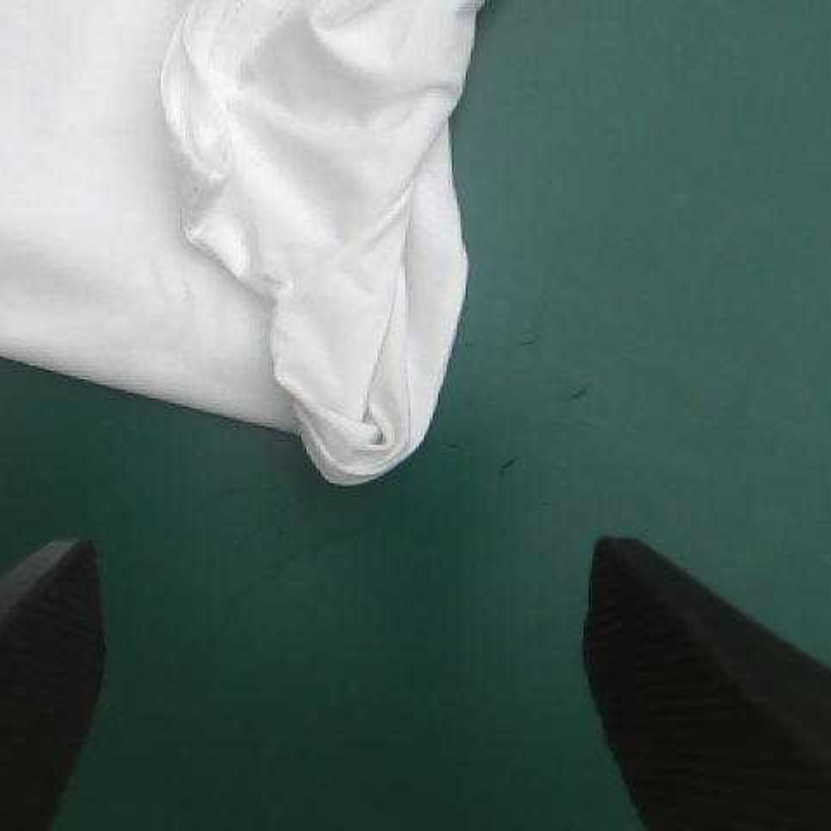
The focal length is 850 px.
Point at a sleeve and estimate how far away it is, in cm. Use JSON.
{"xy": [309, 108], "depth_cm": 27.1}
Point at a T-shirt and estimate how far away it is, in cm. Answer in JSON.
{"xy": [175, 199], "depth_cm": 28.4}
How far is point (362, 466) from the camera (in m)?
0.261
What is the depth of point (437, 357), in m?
0.269
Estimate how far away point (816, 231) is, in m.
0.282
